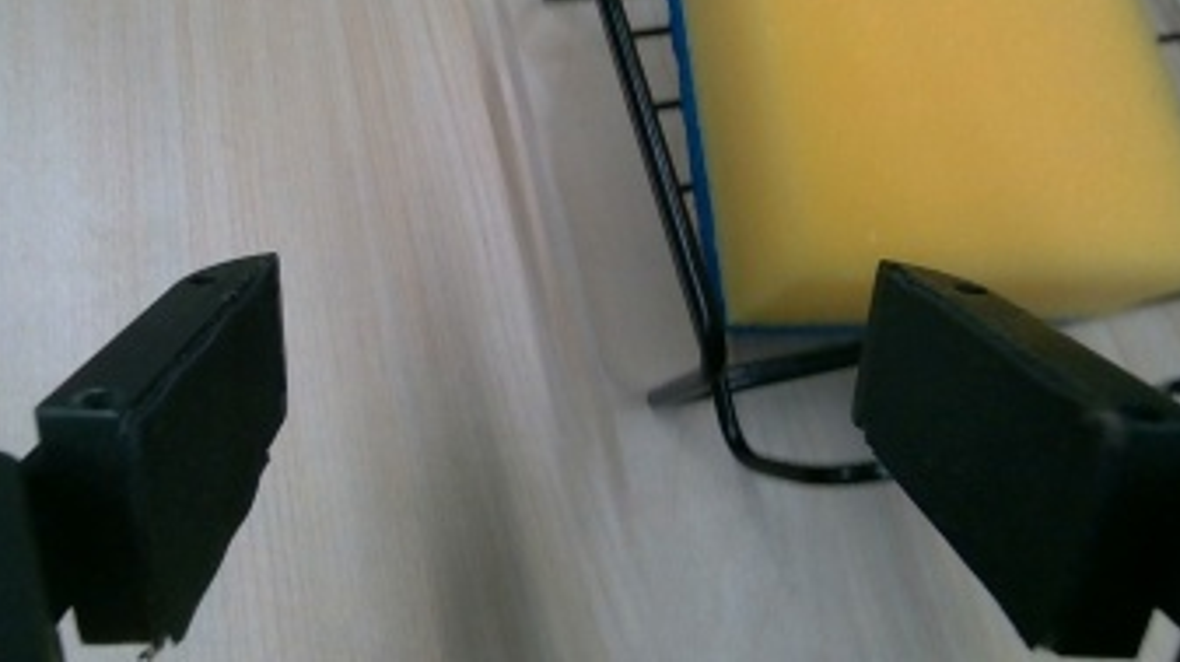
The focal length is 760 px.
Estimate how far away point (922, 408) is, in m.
0.08
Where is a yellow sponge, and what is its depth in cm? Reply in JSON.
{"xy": [919, 47], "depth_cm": 12.2}
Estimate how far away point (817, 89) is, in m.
0.12
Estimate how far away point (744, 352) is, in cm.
16.9
